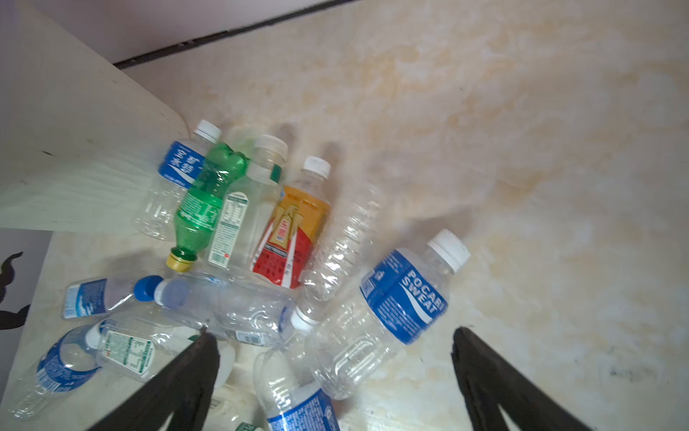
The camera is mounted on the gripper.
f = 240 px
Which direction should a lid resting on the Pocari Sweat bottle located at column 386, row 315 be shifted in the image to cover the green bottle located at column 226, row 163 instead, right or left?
left
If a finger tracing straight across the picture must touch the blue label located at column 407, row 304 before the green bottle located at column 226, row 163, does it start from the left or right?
right
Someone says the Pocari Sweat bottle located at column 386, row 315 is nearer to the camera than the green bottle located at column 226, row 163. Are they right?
yes
